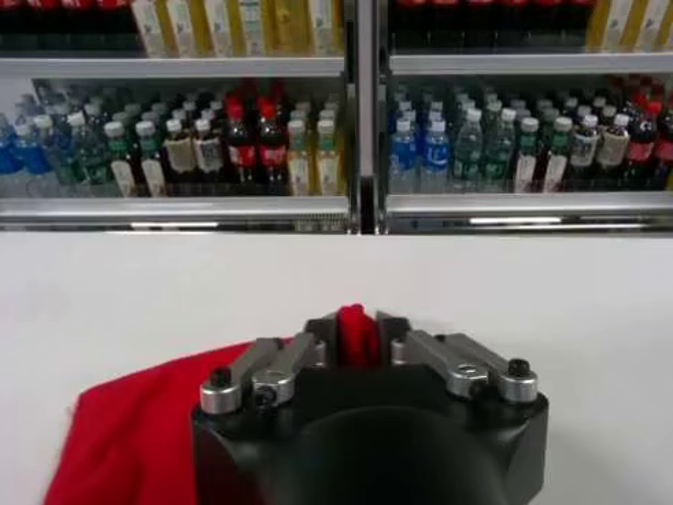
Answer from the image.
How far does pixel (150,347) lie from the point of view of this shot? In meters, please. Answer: It's about 0.230 m away.
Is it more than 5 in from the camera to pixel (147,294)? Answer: yes
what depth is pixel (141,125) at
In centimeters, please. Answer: Roughly 111.9 cm.
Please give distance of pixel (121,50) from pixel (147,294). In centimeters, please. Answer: ~96.8 cm
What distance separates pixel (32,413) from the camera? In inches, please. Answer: It's 8.0 in away.
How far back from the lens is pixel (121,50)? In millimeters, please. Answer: Approximately 1031 mm.
